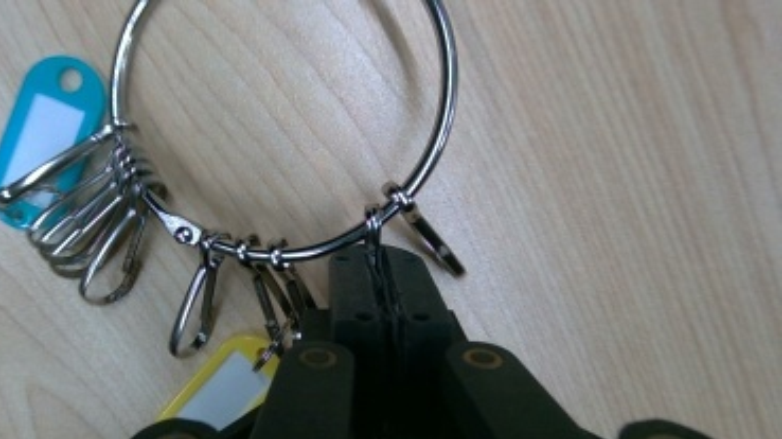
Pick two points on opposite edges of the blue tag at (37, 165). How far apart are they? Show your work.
Actual size ≈ 4.6 cm
Opposite edges: (15, 225), (77, 60)
Size in pixels = √((77 - 15)² + (225 - 60)²) = 176 px
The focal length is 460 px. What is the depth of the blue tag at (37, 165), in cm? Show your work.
Depth = focal length · actual size / size in pixels = 460 · 4.6 / 176 = 12.0 cm
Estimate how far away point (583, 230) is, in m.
0.131
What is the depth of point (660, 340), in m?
0.135
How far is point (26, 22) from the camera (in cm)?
12.1
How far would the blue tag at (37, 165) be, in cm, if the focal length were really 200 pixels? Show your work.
Depth = focal length · actual size / size in pixels = 200 · 4.6 / 176 = 5.2 cm
